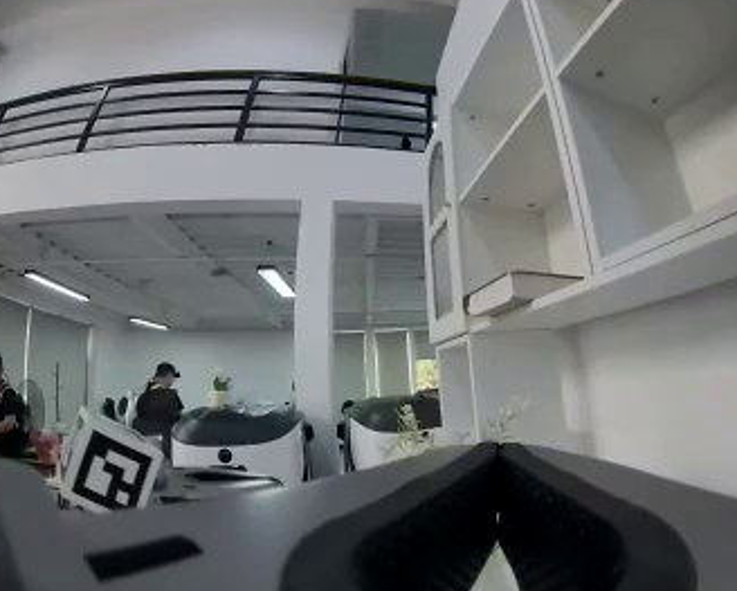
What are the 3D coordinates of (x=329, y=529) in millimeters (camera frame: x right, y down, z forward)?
(-11, 48, 67)

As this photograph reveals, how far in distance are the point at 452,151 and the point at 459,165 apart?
1.63 inches

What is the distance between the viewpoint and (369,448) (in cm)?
131.5

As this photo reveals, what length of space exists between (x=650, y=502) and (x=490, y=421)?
0.67 metres

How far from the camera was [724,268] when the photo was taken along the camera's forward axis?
0.24 meters

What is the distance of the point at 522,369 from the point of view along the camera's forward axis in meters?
0.68

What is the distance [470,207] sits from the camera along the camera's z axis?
0.76 m

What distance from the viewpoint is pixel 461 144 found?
799mm

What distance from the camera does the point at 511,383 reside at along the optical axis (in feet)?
2.21

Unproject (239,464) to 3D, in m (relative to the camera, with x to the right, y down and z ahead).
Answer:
(-0.492, 0.587, 1.220)

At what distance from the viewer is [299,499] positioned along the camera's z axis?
8.1 cm

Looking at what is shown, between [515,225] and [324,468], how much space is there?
1.64m

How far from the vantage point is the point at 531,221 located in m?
0.77

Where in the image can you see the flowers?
(499, 423)
